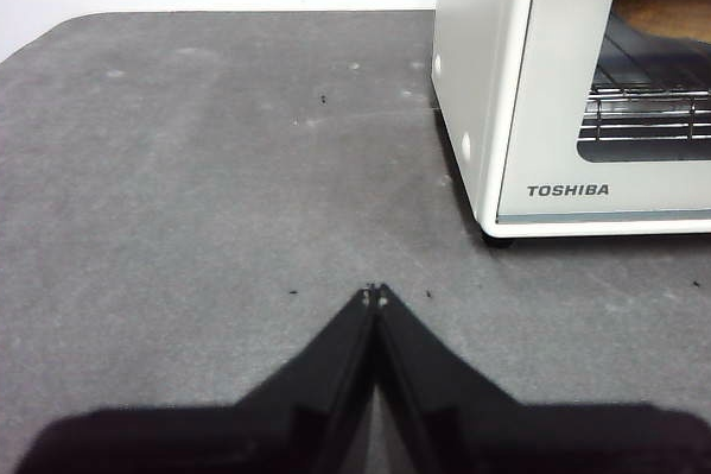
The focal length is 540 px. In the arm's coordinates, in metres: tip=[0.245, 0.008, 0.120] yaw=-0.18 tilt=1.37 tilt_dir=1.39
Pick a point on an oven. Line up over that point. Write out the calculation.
Oven: pixel (588, 73)
Spot straight below the gripper: below the image
Gap right in the image ≈ 0.090 m
Gap up in the image ≈ 0.134 m
Image right, in the arm's axes = (cos(yaw), sin(yaw)) = (cos(-0.18), sin(-0.18)) = (0.984, -0.179)
Image up, in the arm's axes = (-sin(yaw), cos(yaw)) = (0.179, 0.984)
Move = gap right × image right + gap up × image up = 0.090 × (0.984, -0.179) + 0.134 × (0.179, 0.984) = (0.113, 0.116) m
Goal = tip + move = (0.245, 0.008) + (0.113, 0.116) = (0.358, 0.124) m
Distance to move = √(0.113² + 0.116²) = 0.162 m
Lined up before moving (within 0.02 m)? 0.162 ≥ 0.02, so no
